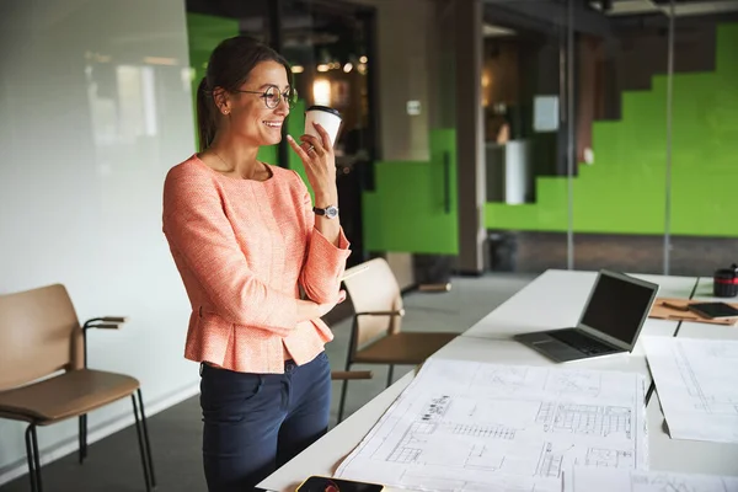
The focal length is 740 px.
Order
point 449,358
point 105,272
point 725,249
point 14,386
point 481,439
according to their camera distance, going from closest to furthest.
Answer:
point 481,439, point 449,358, point 14,386, point 105,272, point 725,249

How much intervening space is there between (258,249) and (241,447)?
1.43 ft

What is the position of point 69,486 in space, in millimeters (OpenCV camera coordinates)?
(-1303, 1046, 3207)

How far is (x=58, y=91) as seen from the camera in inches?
137

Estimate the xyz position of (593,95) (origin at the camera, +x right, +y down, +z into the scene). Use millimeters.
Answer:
(1644, -1104, 5398)

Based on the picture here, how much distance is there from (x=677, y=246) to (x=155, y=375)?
3.70 meters

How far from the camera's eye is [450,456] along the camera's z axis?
1.49m

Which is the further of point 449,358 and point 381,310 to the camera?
point 381,310

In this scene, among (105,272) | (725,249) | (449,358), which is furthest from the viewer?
(725,249)

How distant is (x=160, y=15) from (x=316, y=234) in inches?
109

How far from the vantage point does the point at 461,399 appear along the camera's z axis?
1.82 meters

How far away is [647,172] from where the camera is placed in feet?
17.5

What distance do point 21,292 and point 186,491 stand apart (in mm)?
1126

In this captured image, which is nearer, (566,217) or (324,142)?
(324,142)

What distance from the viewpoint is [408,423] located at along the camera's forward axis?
1679 millimetres

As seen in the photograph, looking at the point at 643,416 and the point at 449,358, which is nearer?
the point at 643,416

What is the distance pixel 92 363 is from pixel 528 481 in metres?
2.84

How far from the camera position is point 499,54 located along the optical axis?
5.68 metres

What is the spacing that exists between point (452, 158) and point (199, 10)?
7.89 feet

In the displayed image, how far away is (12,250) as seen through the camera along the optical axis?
329cm

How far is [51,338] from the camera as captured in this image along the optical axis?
3217 millimetres

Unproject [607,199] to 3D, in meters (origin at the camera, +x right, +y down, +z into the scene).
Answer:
(1.78, -0.35, 5.52)

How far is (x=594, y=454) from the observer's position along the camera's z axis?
4.84 feet
